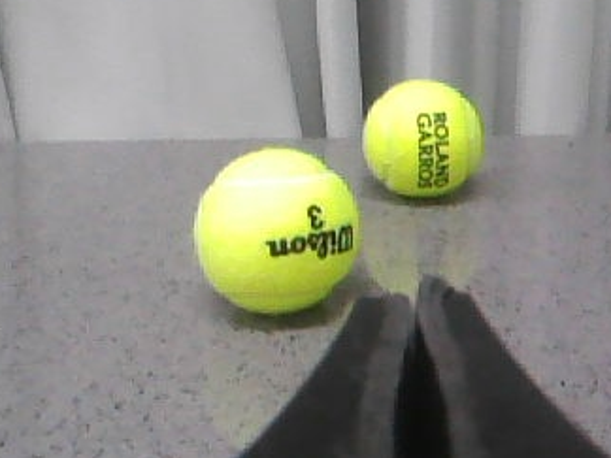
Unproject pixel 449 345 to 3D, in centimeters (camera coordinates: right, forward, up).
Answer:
(1.6, 10.3, -1.3)

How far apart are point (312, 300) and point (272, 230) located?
0.039 metres

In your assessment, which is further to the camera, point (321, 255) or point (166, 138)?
point (166, 138)

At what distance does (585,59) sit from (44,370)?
1.452 feet

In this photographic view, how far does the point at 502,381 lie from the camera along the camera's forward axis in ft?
0.308

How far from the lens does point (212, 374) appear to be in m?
0.359

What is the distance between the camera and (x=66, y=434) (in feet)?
1.072

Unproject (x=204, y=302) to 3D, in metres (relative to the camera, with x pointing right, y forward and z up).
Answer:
(-0.043, 0.418, -0.032)

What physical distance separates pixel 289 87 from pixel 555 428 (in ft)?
1.963

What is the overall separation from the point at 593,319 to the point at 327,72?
331mm

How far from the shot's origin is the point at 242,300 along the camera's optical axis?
384 mm

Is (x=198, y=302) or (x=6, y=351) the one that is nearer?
(x=6, y=351)

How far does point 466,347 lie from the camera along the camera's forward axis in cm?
10.2

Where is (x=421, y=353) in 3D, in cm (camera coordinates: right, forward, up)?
(1.4, 11.1, -1.5)

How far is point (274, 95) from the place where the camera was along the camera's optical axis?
666mm

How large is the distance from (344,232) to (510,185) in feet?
0.678

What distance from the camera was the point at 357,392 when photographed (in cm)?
9.4

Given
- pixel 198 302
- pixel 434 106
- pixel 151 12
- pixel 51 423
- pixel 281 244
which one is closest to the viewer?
pixel 51 423

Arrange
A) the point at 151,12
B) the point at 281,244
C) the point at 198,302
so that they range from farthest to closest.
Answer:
1. the point at 151,12
2. the point at 198,302
3. the point at 281,244

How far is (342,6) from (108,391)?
1.210ft

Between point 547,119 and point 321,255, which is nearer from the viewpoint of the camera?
point 321,255

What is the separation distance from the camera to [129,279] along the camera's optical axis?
0.445m

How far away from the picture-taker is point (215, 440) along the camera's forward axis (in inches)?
12.52
